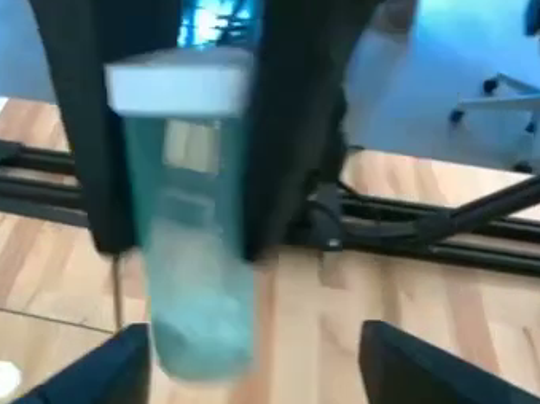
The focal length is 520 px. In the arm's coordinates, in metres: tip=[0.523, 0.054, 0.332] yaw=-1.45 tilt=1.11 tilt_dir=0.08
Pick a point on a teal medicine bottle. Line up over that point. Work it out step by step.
Teal medicine bottle: pixel (195, 268)
Where the gripper would land: (255, 346)
Offset right in the picture ≈ -0.014 m
Offset up in the picture ≈ 0.002 m
Picture right, in the arm's axes = (cos(yaw), sin(yaw)) = (cos(-1.45), sin(-1.45)) = (0.121, -0.993)
Picture up, in the arm's axes = (-sin(yaw), cos(yaw)) = (0.993, 0.121)
Move = offset right × picture right + offset up × picture up = -0.014 × (0.121, -0.993) + 0.002 × (0.993, 0.121) = (0.000, 0.014) m
Target = tip + move = (0.523, 0.054) + (0.000, 0.014) = (0.523, 0.068) m
Length of the move = √(0.000² + 0.014²) = 0.014 m
Lined up before moving (within 0.02 m)? 0.014 < 0.02, so yes
